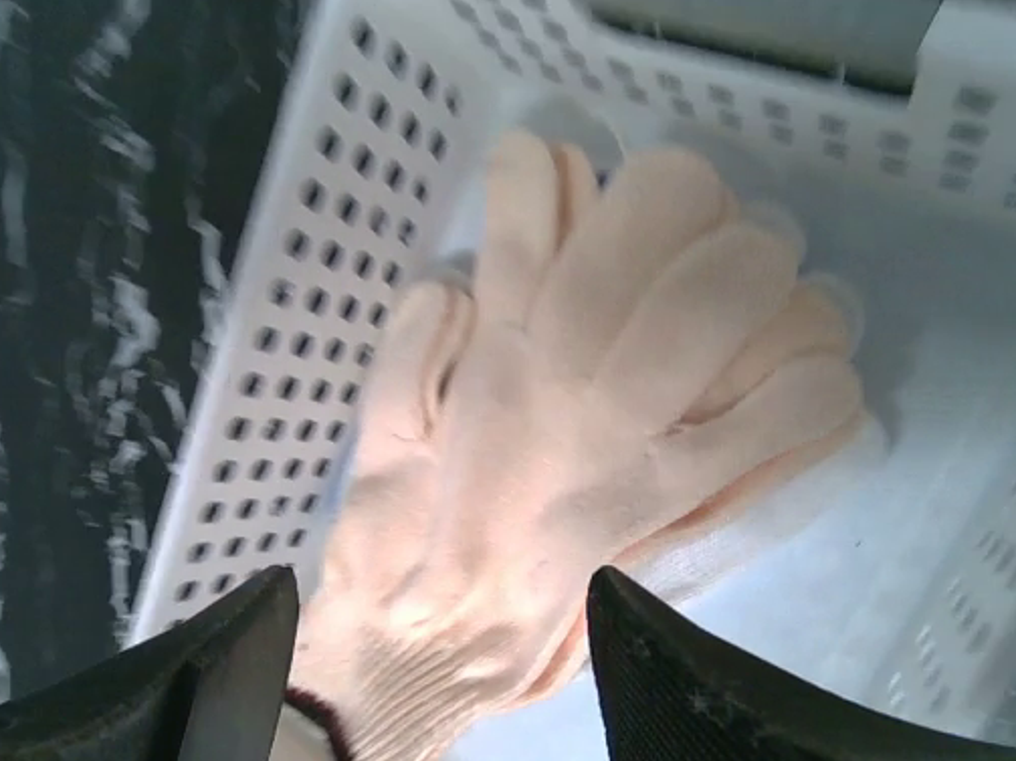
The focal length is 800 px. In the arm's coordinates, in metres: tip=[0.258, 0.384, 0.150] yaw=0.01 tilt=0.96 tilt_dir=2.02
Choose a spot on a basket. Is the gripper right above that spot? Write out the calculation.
Basket: pixel (950, 196)
Where the gripper would land: (609, 545)
Gap right in the picture ≈ 0.082 m
Gap up in the picture ≈ 0.091 m
Picture right, in the arm's axes = (cos(yaw), sin(yaw)) = (cos(0.01), sin(0.01)) = (1.000, 0.010)
Picture up, in the arm's axes = (-sin(yaw), cos(yaw)) = (-0.010, 1.000)
Move = gap right × picture right + gap up × picture up = 0.082 × (1.000, 0.010) + 0.091 × (-0.010, 1.000) = (0.081, 0.092) m
Target = tip + move = (0.258, 0.384) + (0.081, 0.092) = (0.339, 0.476) m
Distance to move = √(0.081² + 0.092²) = 0.123 m
Lined up (within 0.02 m)? 0.123 ≥ 0.02, so no
